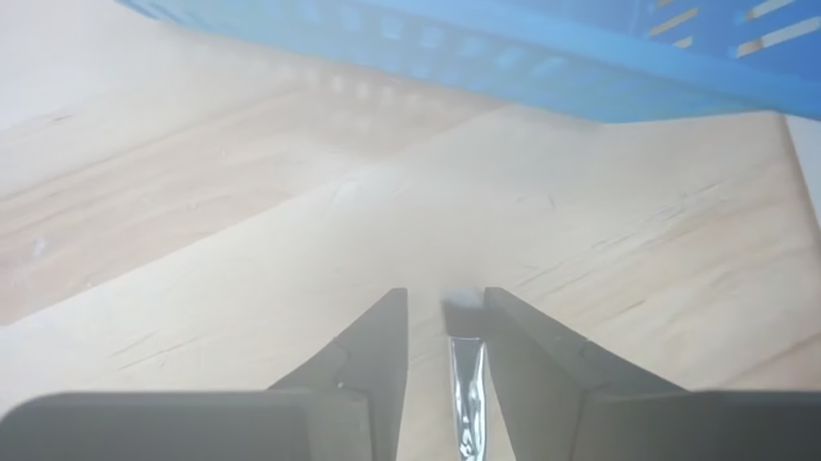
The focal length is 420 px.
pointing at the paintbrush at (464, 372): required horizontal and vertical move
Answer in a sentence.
The horizontal and vertical correction to target the paintbrush at (464, 372) is 0.1 in right and 0.7 in down.

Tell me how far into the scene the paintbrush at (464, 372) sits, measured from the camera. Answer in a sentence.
The camera sees the paintbrush at (464, 372) at a depth of 4.3 in.

